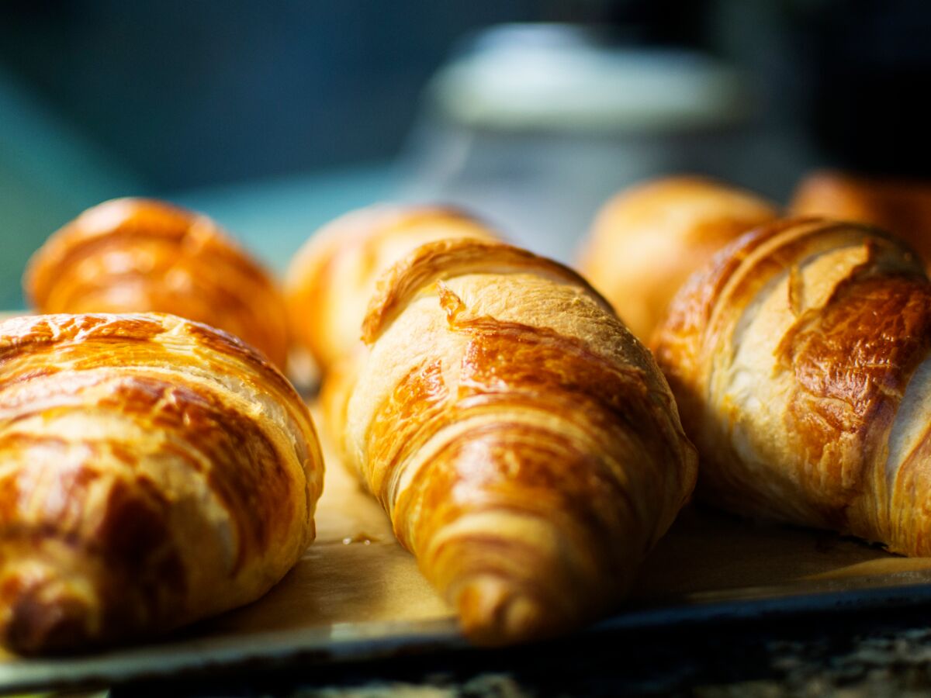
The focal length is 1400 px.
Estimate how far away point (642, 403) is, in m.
0.209
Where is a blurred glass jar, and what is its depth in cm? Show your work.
Pixel: (583, 130)
Edge pixels: (413, 136), (795, 139)
Size in the image = sqrt((795 - 413)^2 + (139 - 136)^2) = 382 px
True size ≈ 13.5 cm
Distance from the camera = focal length * true size / size in the image = 1400 * 13.5 / 382 = 49.5 cm
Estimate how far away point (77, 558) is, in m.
0.184
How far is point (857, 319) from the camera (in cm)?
22.9
